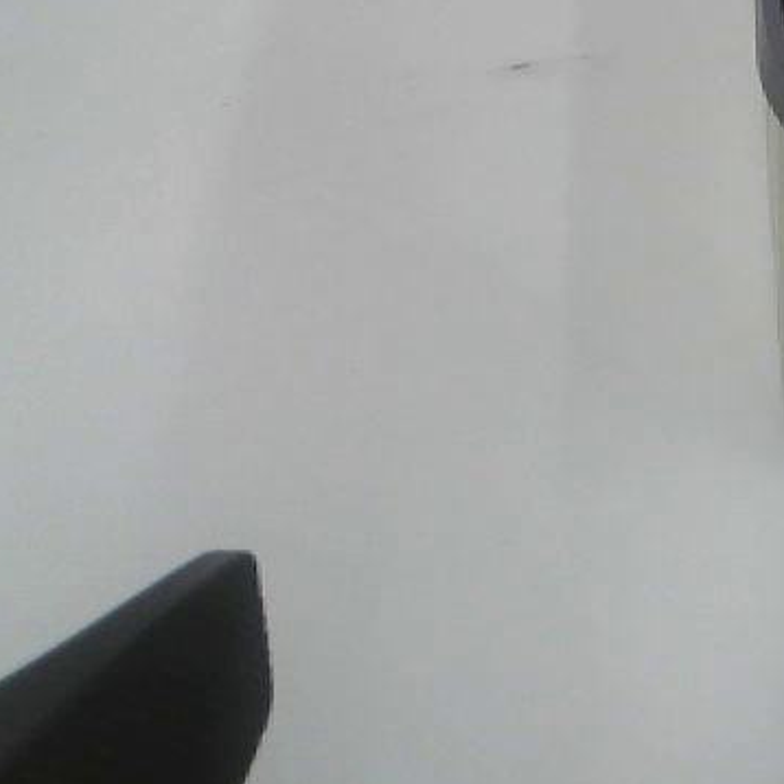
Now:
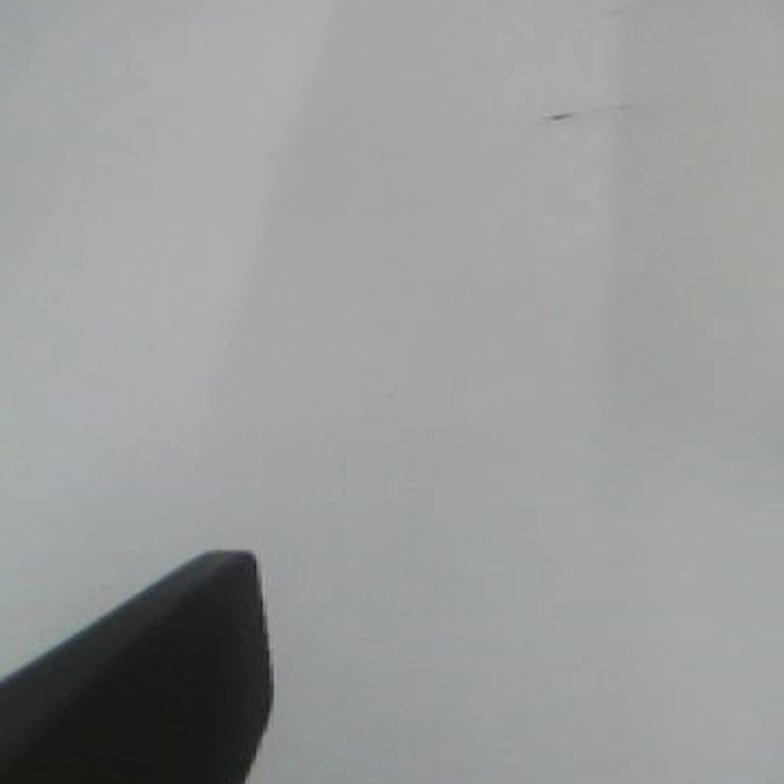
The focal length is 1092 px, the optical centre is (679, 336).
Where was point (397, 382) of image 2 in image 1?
[362, 354]
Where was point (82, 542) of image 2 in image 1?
[60, 516]
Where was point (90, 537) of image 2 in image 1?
[68, 512]
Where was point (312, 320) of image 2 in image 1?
[275, 287]
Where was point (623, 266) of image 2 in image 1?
[584, 234]
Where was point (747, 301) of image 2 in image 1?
[706, 273]
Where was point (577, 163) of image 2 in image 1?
[538, 119]
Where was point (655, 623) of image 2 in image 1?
[614, 602]
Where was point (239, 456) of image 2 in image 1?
[209, 430]
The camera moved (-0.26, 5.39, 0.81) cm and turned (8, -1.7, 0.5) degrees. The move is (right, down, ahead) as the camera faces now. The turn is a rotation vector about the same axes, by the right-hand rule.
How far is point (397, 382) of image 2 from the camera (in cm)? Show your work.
Match in image 1: (362, 354)
Lens distortion: small
Corrected for the turn = (362, 354) rotated by (-8, 1.7, -0.5) degrees = (394, 510)
Disparity in y = 510 - 382 = 128 px
Pixels from centre = 510 - 336 = 174 px
Depth = (focal length * move down - pixels from centre * move ahead) / disparity = (1092 * 5.39 - 174 * 0.81) / 128 = (5885.88 - 140.94) / 128 = 5744.94 / 128 = 44.9 cm
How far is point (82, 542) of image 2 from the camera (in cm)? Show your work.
Match in image 1: (60, 516)
Lens distortion: small
Corrected for the turn = (60, 516) rotated by (-8, 1.7, -0.5) degrees = (85, 678)
Disparity in y = 678 - 542 = 136 px
Pixels from centre = 678 - 336 = 342 px
Depth = (focal length * move down - pixels from centre * move ahead) / disparity = (1092 * 5.39 - 342 * 0.81) / 136 = (5885.88 - 277.02) / 136 = 5608.86 / 136 = 41.2 cm
